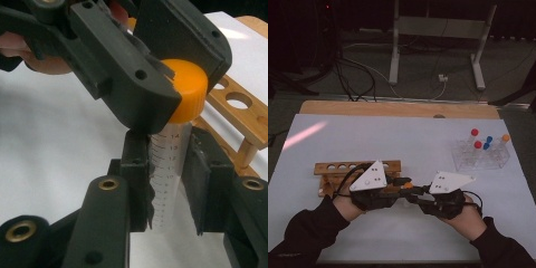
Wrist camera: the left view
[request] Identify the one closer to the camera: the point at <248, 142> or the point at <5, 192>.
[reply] The point at <248, 142>, by the look of it.
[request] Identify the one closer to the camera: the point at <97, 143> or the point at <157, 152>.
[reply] The point at <157, 152>, by the look of it.
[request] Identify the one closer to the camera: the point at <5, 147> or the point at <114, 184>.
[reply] The point at <114, 184>, by the look of it.
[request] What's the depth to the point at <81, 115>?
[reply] I'd say 32.0 centimetres.
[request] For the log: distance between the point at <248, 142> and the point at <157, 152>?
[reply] Around 15.0 centimetres.
